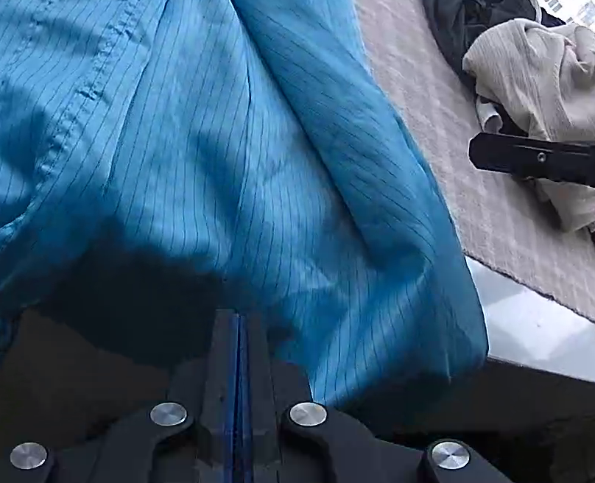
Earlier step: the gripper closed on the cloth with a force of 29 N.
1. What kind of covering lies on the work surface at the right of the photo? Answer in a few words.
A checked, greyish-beige cloth
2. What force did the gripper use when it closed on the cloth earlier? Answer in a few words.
29 N
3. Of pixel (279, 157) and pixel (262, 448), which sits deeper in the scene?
That's pixel (279, 157).
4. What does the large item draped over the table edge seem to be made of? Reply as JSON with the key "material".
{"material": "fabric"}
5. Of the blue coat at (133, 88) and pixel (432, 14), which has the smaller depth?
Pretty sure it's the blue coat at (133, 88).
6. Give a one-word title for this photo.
Laundry
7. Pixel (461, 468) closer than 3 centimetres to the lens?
no
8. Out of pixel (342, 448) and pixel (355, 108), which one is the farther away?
The farther one is pixel (355, 108).
